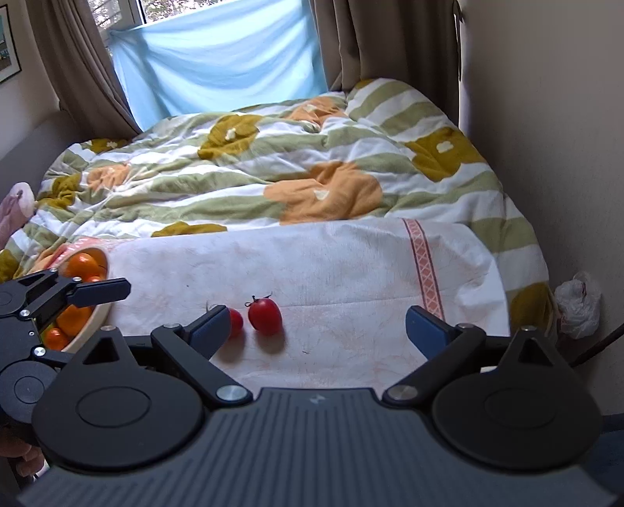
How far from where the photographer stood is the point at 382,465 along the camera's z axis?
37mm

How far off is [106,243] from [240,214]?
1.066 feet

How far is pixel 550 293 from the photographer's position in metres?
0.402

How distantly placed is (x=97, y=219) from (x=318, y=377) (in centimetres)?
102.7

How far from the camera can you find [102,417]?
0.038 m

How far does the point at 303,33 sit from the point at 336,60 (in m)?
0.295

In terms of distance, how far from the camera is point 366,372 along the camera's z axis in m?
0.224

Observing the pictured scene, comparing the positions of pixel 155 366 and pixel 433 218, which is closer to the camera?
pixel 155 366

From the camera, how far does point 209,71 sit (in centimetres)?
126.7

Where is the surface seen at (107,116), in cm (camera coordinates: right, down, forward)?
(-117.1, -69.5, 121.9)

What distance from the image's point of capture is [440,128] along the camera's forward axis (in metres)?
0.784

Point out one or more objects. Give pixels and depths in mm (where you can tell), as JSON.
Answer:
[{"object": "plastic bag", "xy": [579, 303]}, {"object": "wall", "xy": [564, 117]}, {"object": "flowered quilt", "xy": [273, 156], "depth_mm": 797}, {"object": "cream bowl", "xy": [100, 315], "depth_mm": 272}]

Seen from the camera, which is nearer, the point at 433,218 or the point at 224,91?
the point at 433,218

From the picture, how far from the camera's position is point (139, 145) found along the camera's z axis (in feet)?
3.823

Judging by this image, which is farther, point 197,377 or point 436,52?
point 436,52

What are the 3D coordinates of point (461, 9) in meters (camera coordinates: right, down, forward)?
(0.607, -0.955, 0.803)

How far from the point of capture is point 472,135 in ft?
3.550

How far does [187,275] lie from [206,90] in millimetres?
1382
